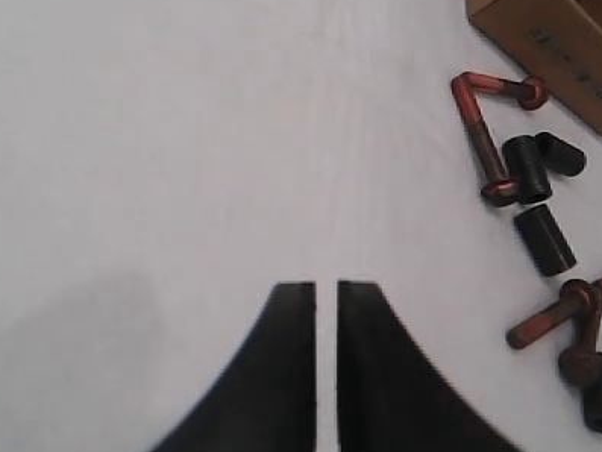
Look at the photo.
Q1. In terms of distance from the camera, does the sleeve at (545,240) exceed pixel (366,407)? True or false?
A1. True.

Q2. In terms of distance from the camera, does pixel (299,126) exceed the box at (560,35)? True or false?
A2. False.

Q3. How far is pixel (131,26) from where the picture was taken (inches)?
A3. Roughly 10.4 in.

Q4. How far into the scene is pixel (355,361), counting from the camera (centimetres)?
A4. Roughly 9.4 cm.

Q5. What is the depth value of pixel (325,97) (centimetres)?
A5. Roughly 32.3 cm.

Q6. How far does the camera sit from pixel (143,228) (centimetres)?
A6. Roughly 23.9 cm.

